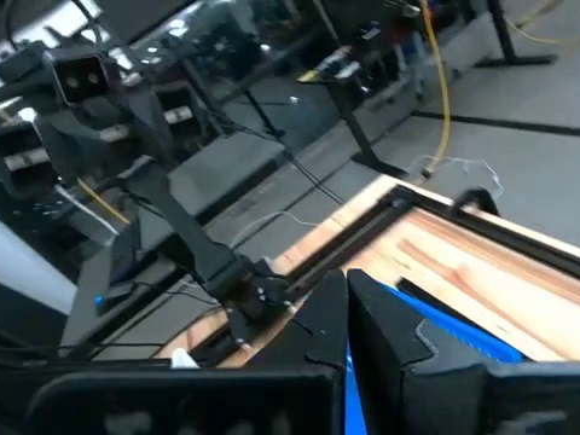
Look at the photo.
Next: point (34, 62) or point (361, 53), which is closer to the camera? point (34, 62)
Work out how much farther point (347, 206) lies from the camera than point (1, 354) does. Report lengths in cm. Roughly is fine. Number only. 28
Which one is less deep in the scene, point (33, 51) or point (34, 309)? point (33, 51)
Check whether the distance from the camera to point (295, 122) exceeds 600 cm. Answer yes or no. no
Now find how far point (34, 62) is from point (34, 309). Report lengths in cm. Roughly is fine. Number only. 354
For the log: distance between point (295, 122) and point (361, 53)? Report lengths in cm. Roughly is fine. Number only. 182
